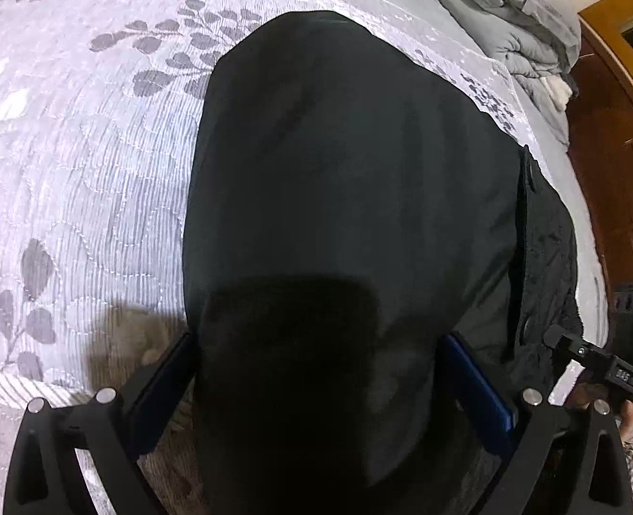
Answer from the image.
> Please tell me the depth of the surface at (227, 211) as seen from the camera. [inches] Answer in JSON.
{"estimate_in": 3.7}
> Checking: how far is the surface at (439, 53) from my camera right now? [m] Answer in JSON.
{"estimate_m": 0.419}
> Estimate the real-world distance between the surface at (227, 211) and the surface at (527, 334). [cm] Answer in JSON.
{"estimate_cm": 16.9}
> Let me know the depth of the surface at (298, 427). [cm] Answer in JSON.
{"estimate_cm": 8.0}
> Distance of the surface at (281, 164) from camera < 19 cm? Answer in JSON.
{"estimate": true}
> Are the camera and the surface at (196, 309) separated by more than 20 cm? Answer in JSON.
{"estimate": false}
